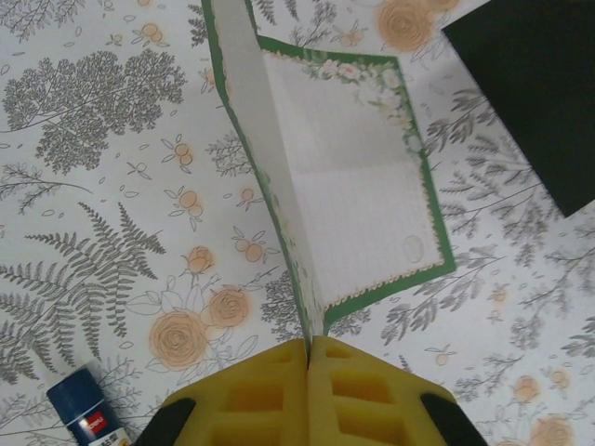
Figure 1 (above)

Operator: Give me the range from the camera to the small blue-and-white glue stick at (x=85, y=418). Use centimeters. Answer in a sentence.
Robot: It's 22.4 cm away.
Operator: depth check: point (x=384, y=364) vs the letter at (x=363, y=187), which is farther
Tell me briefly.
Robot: The letter at (x=363, y=187), I'd say.
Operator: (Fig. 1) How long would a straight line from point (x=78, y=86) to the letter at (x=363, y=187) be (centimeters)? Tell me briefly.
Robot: Looks like 22.4 cm.
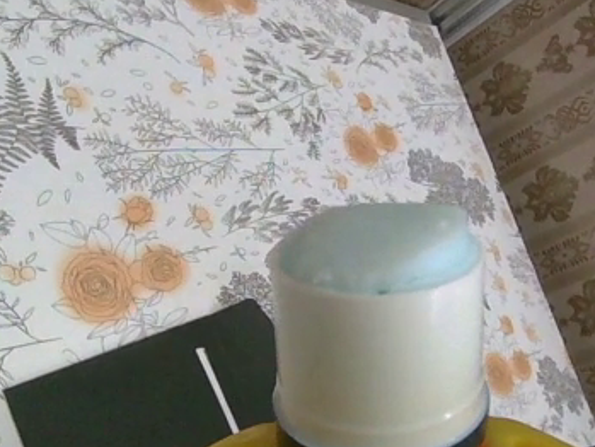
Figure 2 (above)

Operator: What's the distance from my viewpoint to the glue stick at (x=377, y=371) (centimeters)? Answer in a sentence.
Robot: It's 6.4 cm away.
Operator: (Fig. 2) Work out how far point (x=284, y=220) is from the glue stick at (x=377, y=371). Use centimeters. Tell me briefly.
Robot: roughly 43.2 cm
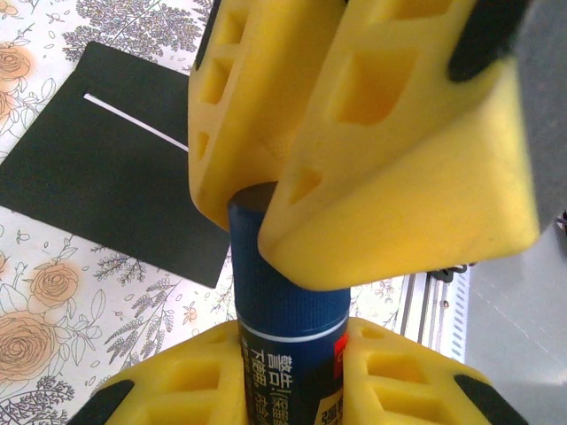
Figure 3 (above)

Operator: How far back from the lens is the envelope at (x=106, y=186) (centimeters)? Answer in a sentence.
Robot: The envelope at (x=106, y=186) sits about 26.9 cm away.
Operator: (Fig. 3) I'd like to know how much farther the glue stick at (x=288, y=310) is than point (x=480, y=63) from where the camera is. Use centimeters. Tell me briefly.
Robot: 3.0 cm farther.
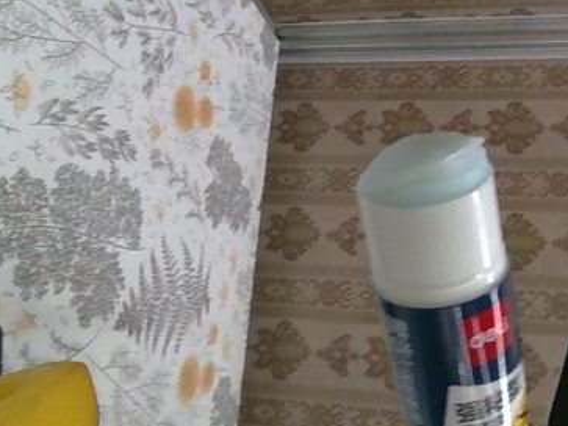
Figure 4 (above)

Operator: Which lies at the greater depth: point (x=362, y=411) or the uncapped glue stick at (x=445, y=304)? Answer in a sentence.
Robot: My answer is point (x=362, y=411).
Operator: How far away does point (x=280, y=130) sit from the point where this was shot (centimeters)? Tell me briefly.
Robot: Estimated at 81.4 cm.
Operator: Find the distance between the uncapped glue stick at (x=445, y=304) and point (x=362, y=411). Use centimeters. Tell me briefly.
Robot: Close to 65.5 cm.
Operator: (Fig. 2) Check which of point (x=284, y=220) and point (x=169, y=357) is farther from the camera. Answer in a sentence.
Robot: Point (x=284, y=220) is deeper.
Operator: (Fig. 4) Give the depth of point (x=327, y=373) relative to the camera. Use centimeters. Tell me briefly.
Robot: About 72.7 cm.
